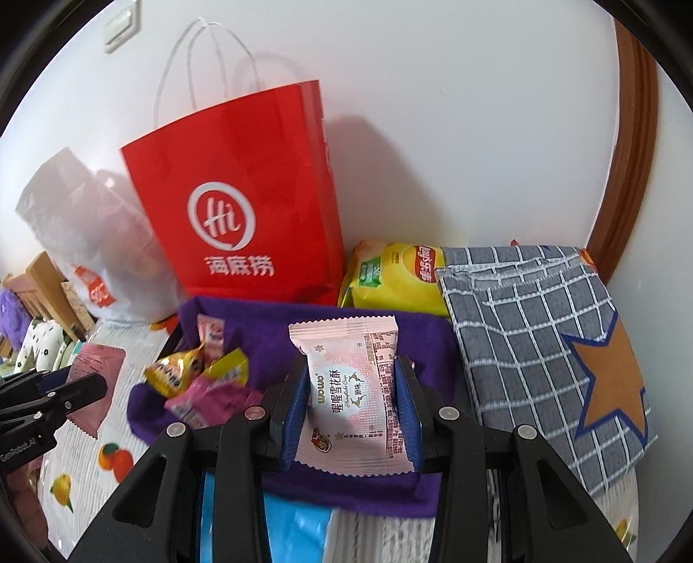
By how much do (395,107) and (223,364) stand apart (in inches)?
13.39

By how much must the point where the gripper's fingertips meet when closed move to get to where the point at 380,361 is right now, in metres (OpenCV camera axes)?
(0.011, -0.007, -0.016)

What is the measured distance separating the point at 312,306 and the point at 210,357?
5.36 inches

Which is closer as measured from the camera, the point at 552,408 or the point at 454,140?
the point at 552,408

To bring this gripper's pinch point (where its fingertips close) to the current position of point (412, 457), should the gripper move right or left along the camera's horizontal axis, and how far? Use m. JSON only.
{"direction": "right", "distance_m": 0.018}

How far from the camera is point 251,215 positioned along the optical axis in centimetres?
24.2

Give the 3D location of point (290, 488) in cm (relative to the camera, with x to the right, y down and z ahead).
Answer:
(-4.9, 15.4, 16.8)

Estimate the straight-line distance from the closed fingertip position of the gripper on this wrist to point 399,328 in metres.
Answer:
0.169

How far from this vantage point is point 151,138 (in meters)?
0.175

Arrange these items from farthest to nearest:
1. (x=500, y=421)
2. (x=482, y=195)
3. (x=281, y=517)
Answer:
(x=482, y=195) > (x=500, y=421) > (x=281, y=517)

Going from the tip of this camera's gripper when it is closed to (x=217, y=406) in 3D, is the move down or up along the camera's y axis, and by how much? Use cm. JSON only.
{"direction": "down", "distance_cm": 6.1}

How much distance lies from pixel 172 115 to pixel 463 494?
46.9 cm

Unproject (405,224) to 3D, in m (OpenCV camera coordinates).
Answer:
(0.078, -0.101, 0.374)

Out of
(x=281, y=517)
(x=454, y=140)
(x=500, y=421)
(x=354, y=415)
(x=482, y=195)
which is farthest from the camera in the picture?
(x=482, y=195)

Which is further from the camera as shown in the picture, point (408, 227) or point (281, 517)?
point (408, 227)

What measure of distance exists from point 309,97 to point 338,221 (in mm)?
183

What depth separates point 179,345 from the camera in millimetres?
293

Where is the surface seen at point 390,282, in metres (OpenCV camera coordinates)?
(0.046, -0.015, 0.321)

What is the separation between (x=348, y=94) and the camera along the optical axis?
256 mm

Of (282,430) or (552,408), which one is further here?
(552,408)

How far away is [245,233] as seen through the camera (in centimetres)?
25.8

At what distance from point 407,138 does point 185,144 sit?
0.257m

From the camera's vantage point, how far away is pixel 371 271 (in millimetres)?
328

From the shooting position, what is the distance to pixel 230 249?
275 millimetres

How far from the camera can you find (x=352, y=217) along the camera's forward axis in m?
0.370

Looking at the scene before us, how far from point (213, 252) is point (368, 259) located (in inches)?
7.63

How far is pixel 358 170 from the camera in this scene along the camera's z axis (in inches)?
12.79
